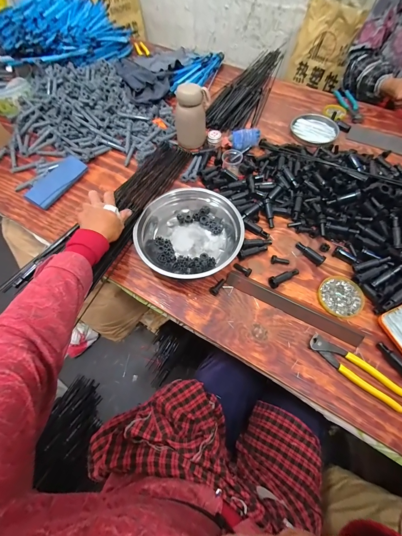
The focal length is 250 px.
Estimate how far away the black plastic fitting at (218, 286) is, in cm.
50.1
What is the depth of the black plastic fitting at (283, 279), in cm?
50.3
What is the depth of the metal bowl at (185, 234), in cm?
52.5
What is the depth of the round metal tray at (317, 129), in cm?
73.2
